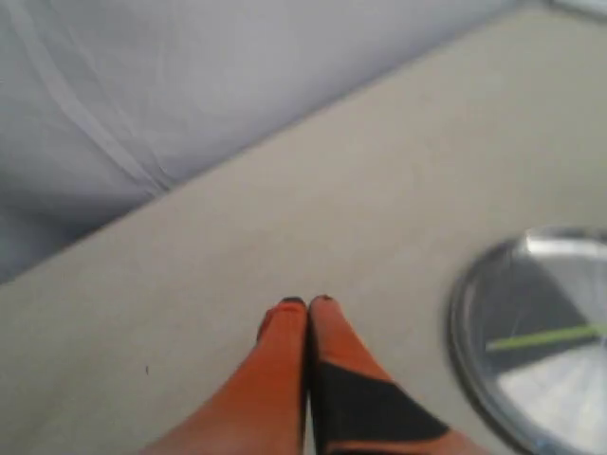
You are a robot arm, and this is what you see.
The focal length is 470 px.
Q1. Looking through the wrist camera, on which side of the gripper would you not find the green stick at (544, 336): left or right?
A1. left

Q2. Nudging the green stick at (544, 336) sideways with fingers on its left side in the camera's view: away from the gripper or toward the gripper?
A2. away from the gripper

